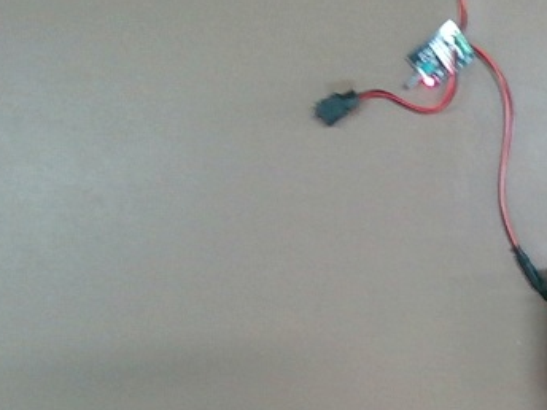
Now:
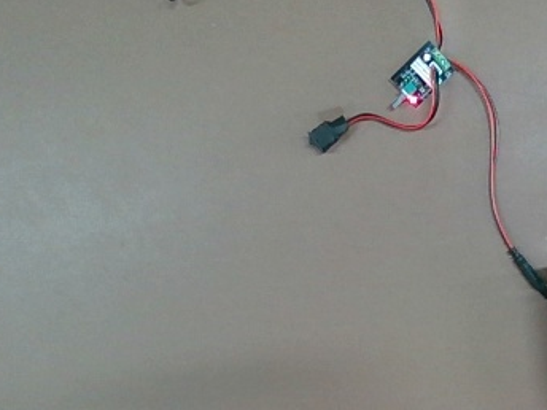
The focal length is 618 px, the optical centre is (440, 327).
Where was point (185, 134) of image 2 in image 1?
[180, 90]
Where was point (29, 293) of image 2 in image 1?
out of view
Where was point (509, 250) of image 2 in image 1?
[513, 247]
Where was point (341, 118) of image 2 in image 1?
[351, 92]
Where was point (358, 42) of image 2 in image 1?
[377, 14]
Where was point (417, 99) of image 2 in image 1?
[433, 81]
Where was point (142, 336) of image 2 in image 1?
[111, 303]
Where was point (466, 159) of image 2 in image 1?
[478, 149]
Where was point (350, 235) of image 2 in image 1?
[349, 216]
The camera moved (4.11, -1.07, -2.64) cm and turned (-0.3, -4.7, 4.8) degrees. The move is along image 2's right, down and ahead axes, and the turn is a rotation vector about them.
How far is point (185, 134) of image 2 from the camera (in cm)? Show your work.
Match in image 1: (180, 90)
Lens distortion: small
Without the rotation = (180, 90) rotated by (0.3, 4.7, -4.8) degrees = (219, 114)
Shift in x = 219 − 185 = 34 px
Pixels from centre = 219 − 440 = -221 px
Depth = (focal length × move right − pixels from centre × move ahead) ÷ shift = (618 × 4.11 − (-221) × (-2.64)) ÷ 34 = (2539.98 − 583.44) ÷ 34 = 1956.54 ÷ 34 = 57.5 cm
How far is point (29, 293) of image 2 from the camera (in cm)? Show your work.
Match in image 1: out of view, so can't triangulate
Depth by eye ≈ 60.3 cm
